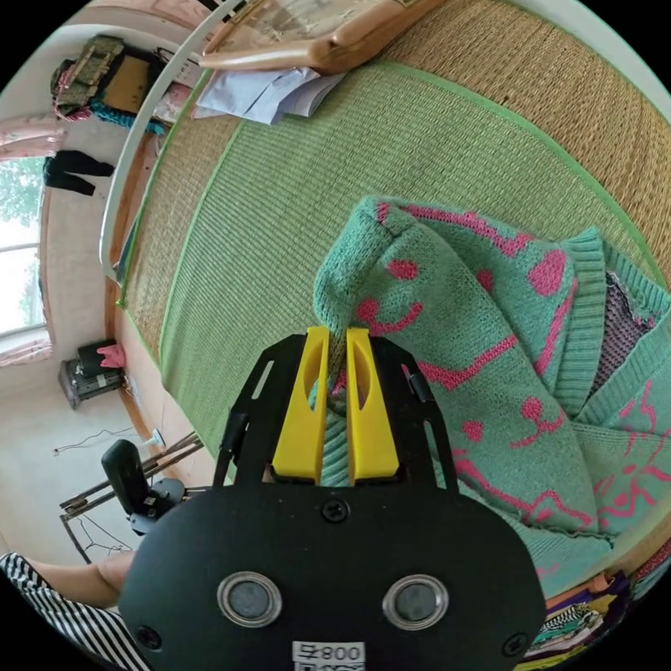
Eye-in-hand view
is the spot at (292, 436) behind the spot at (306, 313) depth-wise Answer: no
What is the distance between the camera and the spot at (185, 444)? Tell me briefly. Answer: Around 112.2 cm.
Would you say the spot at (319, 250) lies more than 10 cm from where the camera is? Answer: yes
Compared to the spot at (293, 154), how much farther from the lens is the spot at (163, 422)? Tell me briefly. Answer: 185.4 cm, approximately.
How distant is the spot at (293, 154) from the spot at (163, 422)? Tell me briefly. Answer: approx 290.8 cm
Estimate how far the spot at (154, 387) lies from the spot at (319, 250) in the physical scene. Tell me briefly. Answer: 273.5 cm or so.
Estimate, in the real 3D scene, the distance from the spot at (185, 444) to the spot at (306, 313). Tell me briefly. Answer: About 140.1 cm, straight-line.
